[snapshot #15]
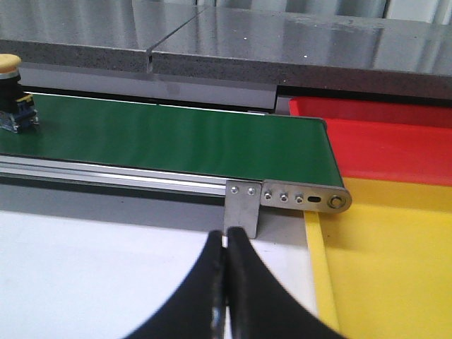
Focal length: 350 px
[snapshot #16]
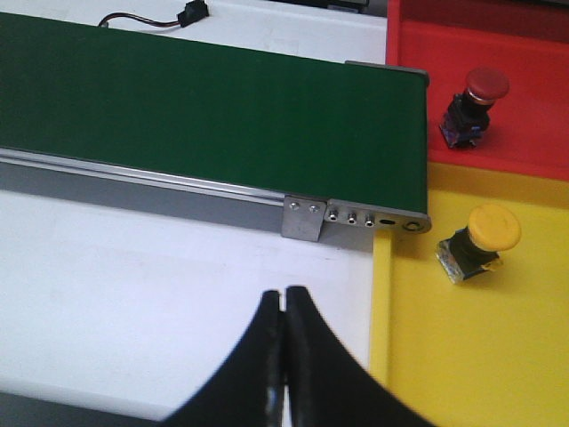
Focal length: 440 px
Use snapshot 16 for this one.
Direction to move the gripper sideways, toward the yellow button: right.
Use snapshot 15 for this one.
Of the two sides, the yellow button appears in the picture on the left.
